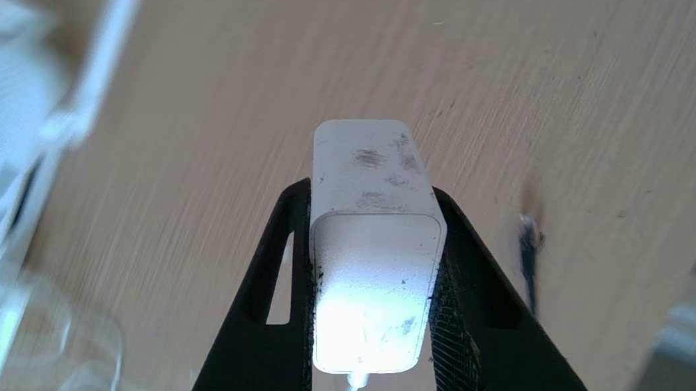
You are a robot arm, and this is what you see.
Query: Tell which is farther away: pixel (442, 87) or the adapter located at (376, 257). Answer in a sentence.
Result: Given pixel (442, 87) and the adapter located at (376, 257), the farther one from the lens is pixel (442, 87).
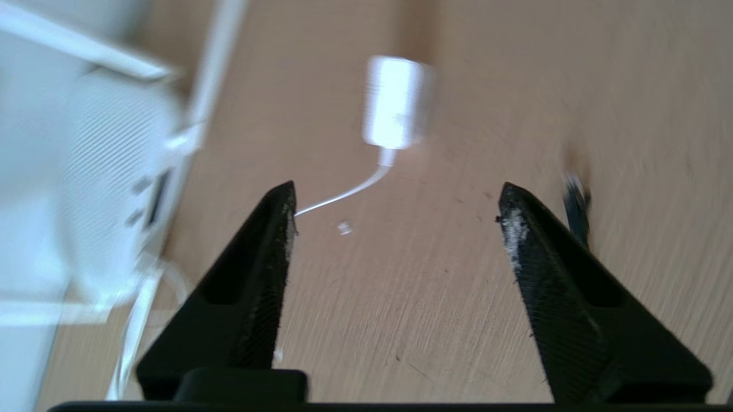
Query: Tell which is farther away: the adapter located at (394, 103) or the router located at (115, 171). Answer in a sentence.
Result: Given the adapter located at (394, 103) and the router located at (115, 171), the farther one from the lens is the router.
